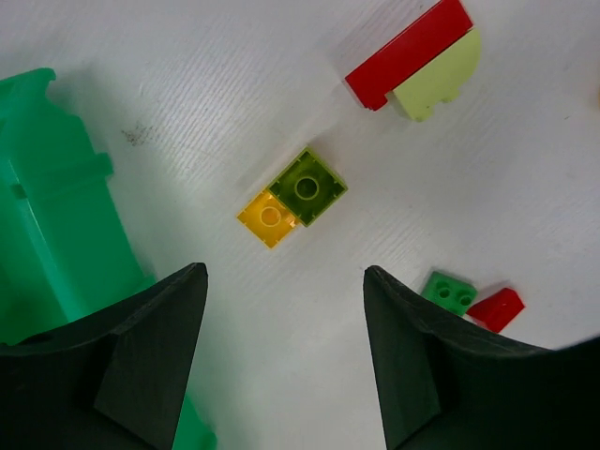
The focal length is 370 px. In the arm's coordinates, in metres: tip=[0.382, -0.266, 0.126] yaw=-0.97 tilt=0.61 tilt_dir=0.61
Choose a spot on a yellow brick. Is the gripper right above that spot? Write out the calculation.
Yellow brick: pixel (265, 216)
Going straight down, the gripper lands at: (288, 225)
Gap right in the image ≈ -0.014 m
Gap up in the image ≈ 0.005 m
Image right, in the arm's axes = (cos(yaw), sin(yaw)) = (cos(-0.97), sin(-0.97)) = (0.565, -0.825)
Image up, in the arm's axes = (-sin(yaw), cos(yaw)) = (0.825, 0.565)
Move = gap right * image right + gap up * image up = -0.014 * (0.565, -0.825) + 0.005 * (0.825, 0.565) = (-0.004, 0.014) m
Goal = tip + move = (0.382, -0.266) + (-0.004, 0.014) = (0.378, -0.252) m
Length of the move = sqrt((-0.004)^2 + 0.014^2) = 0.015 m
Lined up (within 0.02 m)? 0.015 < 0.02, so yes
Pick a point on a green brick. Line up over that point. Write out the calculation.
Green brick: pixel (307, 187)
Going straight down, the gripper lands at: (288, 225)
Gap right in the image ≈ 0.010 m
Gap up in the image ≈ 0.026 m
Image right, in the arm's axes = (cos(yaw), sin(yaw)) = (cos(-0.97), sin(-0.97)) = (0.565, -0.825)
Image up, in the arm's axes = (-sin(yaw), cos(yaw)) = (0.825, 0.565)
Move = gap right * image right + gap up * image up = 0.010 * (0.565, -0.825) + 0.026 * (0.825, 0.565) = (0.027, 0.006) m
Goal = tip + move = (0.382, -0.266) + (0.027, 0.006) = (0.409, -0.260) m
Length of the move = sqrt(0.027^2 + 0.006^2) = 0.028 m
Lined up to begin with (within 0.02 m)? 0.028 >= 0.02, so no
